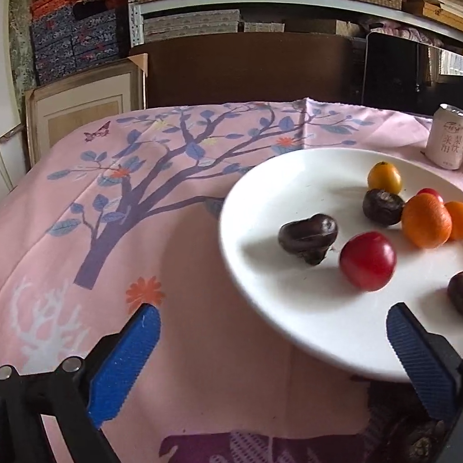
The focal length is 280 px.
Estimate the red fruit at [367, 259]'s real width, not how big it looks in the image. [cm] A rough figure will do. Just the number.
4
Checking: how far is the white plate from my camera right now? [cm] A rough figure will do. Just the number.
17
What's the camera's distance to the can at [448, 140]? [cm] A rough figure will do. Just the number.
33
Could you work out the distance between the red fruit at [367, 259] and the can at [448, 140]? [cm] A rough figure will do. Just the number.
29
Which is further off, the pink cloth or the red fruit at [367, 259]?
red fruit
